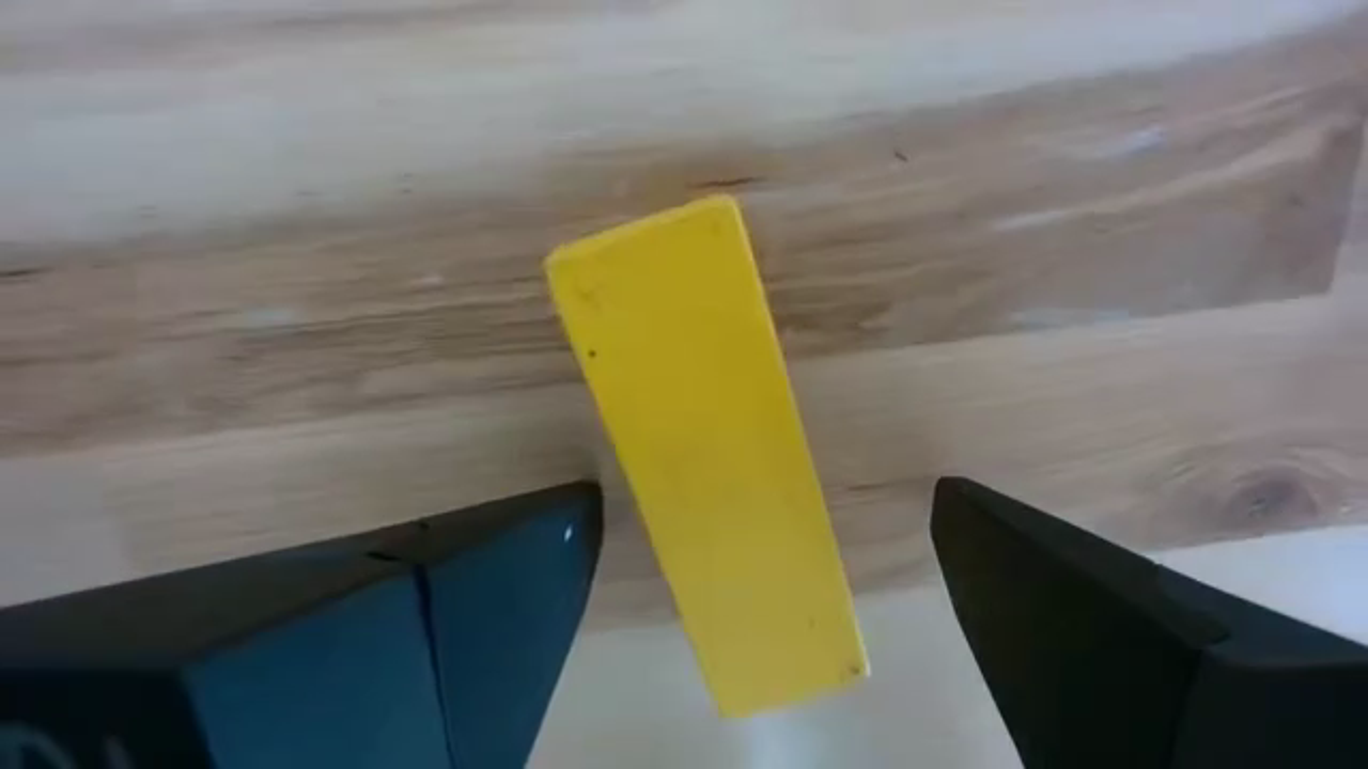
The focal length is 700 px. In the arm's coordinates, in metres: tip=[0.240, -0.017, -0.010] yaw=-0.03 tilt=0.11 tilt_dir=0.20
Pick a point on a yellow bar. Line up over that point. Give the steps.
Yellow bar: pixel (706, 447)
Going straight down, the gripper lands at: (755, 512)
Offset right in the picture ≈ -0.010 m
Offset up in the picture ≈ 0.017 m
Picture right, in the arm's axes = (cos(yaw), sin(yaw)) = (cos(-0.03), sin(-0.03)) = (1.000, -0.030)
Picture up, in the arm's axes = (-sin(yaw), cos(yaw)) = (0.030, 1.000)
Move = offset right · picture right + offset up · picture up = -0.010 · (1.000, -0.030) + 0.017 · (0.030, 1.000) = (-0.009, 0.017) m
Goal = tip + move = (0.240, -0.017) + (-0.009, 0.017) = (0.231, 0.000) m
Length of the move = √((-0.009)² + 0.017²) = 0.019 m
Lined up before the move (within 0.02 m)? 0.019 < 0.02, so yes
